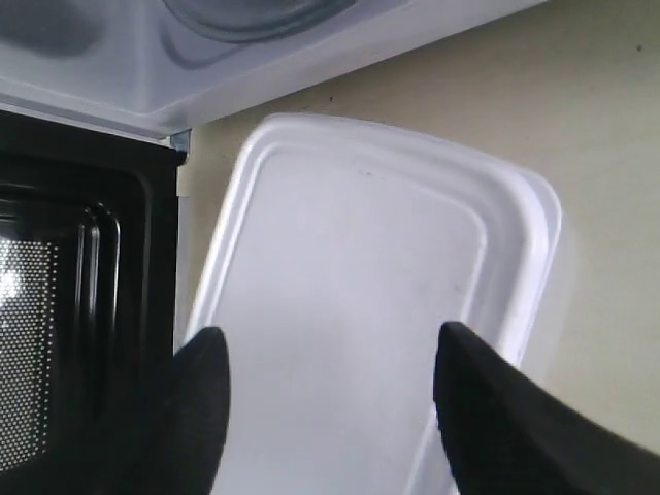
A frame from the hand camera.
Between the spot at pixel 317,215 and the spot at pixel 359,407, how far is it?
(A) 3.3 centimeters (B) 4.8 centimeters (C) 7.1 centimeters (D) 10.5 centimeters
(C) 7.1 centimeters
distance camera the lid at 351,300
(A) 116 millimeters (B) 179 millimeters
(B) 179 millimeters
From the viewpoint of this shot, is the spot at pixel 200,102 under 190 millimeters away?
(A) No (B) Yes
(A) No
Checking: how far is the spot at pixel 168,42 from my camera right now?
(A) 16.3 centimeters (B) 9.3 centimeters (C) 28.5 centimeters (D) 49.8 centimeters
(C) 28.5 centimeters
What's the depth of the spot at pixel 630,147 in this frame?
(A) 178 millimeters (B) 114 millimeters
(A) 178 millimeters
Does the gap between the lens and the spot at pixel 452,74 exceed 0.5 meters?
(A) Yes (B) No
(B) No
